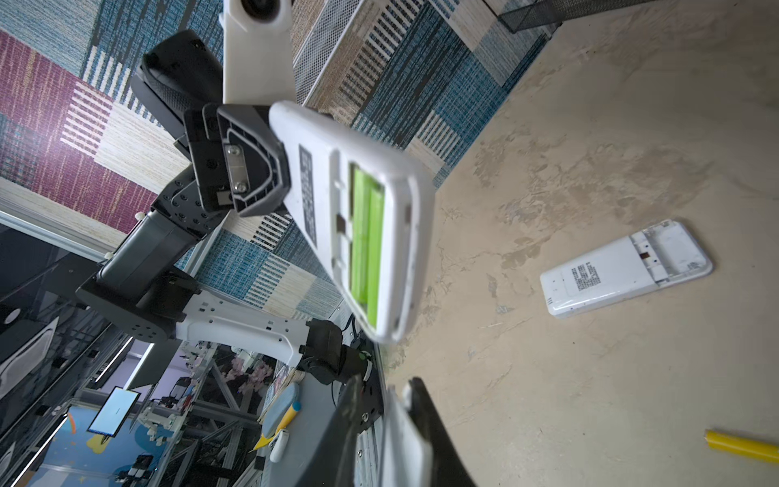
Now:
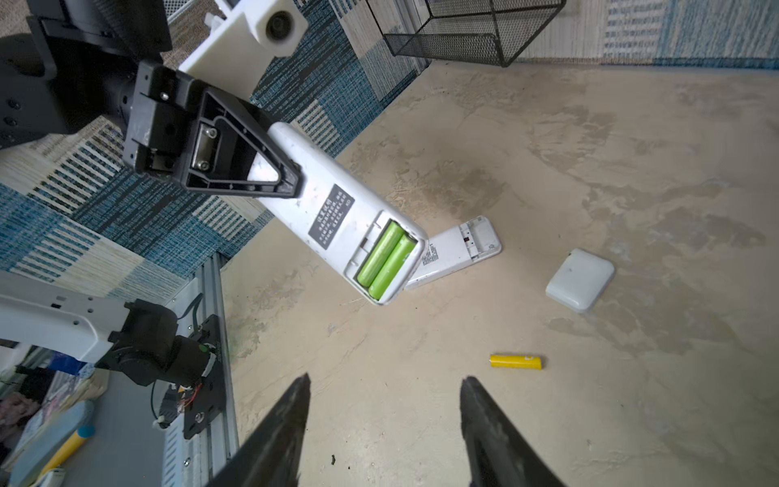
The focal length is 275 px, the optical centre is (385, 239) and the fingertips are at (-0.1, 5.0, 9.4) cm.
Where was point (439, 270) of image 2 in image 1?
[604, 296]
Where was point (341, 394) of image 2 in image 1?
[489, 428]
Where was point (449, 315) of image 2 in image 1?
[624, 359]
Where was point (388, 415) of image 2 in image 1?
[547, 469]
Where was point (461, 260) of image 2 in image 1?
[637, 284]
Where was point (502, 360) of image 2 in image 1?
[730, 444]
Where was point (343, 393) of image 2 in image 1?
[491, 428]
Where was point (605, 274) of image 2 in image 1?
out of view
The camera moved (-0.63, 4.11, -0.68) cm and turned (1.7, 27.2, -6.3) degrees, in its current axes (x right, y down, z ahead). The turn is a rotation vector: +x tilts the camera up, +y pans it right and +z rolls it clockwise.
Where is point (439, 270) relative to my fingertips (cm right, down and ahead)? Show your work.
In image 1: (604, 296)
Lens distortion: small
Without the rotation = (604, 296) rotated by (-1.7, -27.2, 6.3) degrees = (435, 305)
Shift in y = 305 − 270 = 35 px
Pixels from centre = 305 − 239 = 66 px
Depth = (focal length × move down − pixels from centre × move ahead) / shift = (275 × 4.11 − 66 × (-0.68)) / 35 = (1130.25 − (-44.88)) / 35 = 1175.13 / 35 = 33.6 cm
Right of the camera ≈ 6.6 cm
Down from the camera ≈ 3.4 cm
From the fingertips = (right, down, depth) − fingertips = (6.6, 3.4, 33.6) − (-0.1, 5.0, 9.4) = (6.7, -1.6, 24.2) cm
Between the fingers? no
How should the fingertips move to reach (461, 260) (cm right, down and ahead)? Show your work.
In image 1: (637, 284)
Lens distortion: small
Without the rotation = (637, 284) rotated by (-1.7, -27.2, 6.3) degrees = (456, 296)
Shift in y = 296 − 260 = 36 px
Pixels from centre = 296 − 239 = 57 px
Depth = (focal length × move down − pixels from centre × move ahead) / shift = (275 × 4.11 − 57 × (-0.68)) / 36 = (1130.25 − (-38.76)) / 36 = 1169.01 / 36 = 32.5 cm
Right of the camera ≈ 9.0 cm
Down from the camera ≈ 2.3 cm
From the fingertips = (right, down, depth) − fingertips = (9.0, 2.3, 32.5) − (-0.1, 5.0, 9.4) = (9.1, -2.7, 23.1) cm
Between the fingers? no
